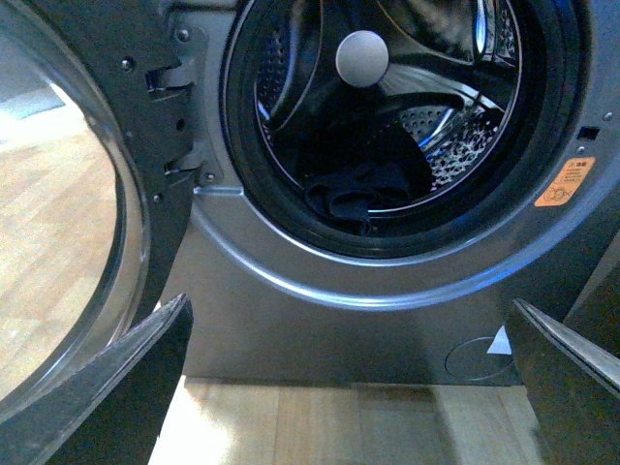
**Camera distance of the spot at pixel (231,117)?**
404 millimetres.

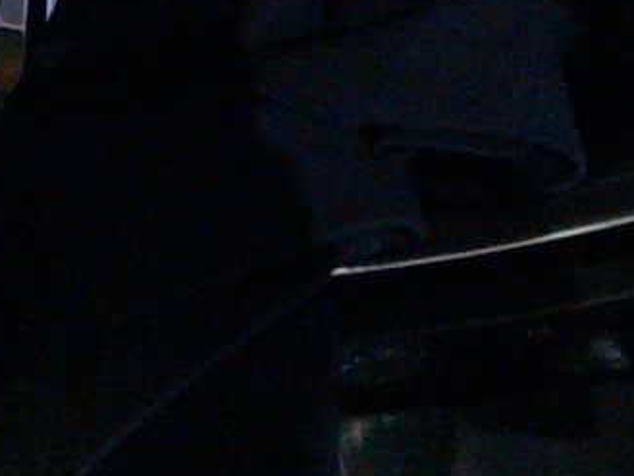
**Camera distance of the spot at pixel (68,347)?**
90 millimetres.

